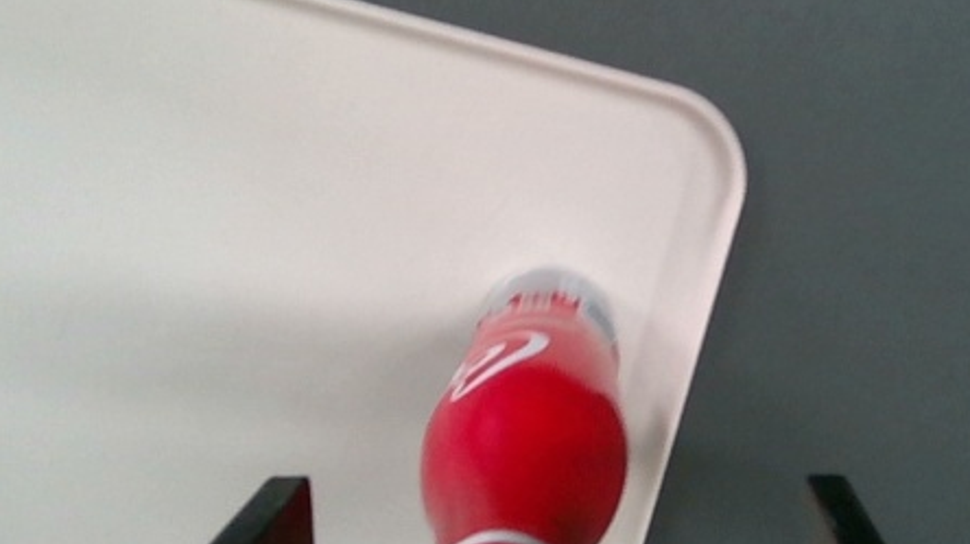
<question>Are the gripper fingertips closer than 250 mm to the tray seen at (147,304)? Format: JSON</question>
<answer>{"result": true}</answer>
<question>Are the gripper fingertips closer than 20 mm to the coke bottle? Format: JSON</question>
<answer>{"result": true}</answer>
